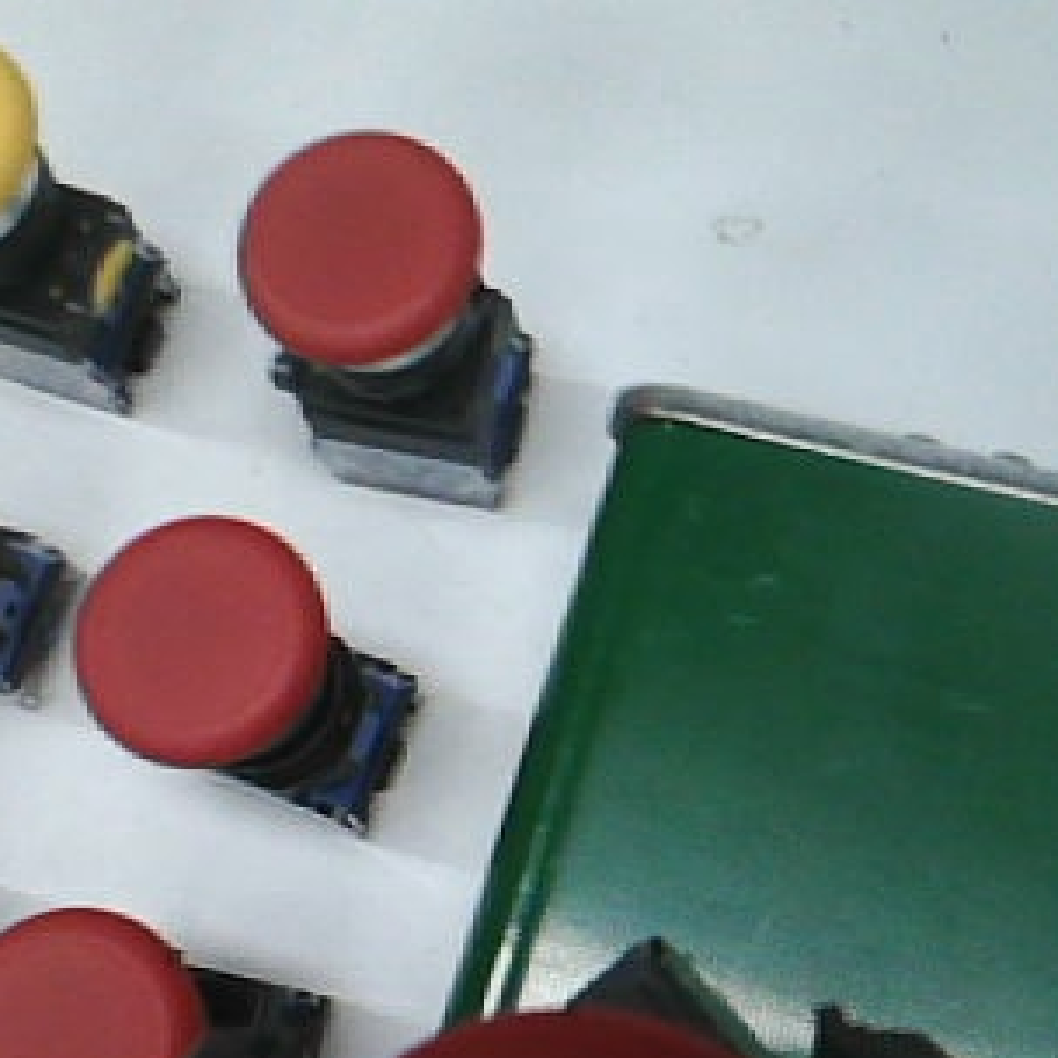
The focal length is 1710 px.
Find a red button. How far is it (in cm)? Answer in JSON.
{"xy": [360, 238], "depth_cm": 26.1}
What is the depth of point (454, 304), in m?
0.260
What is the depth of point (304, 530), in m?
0.332
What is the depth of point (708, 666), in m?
0.247
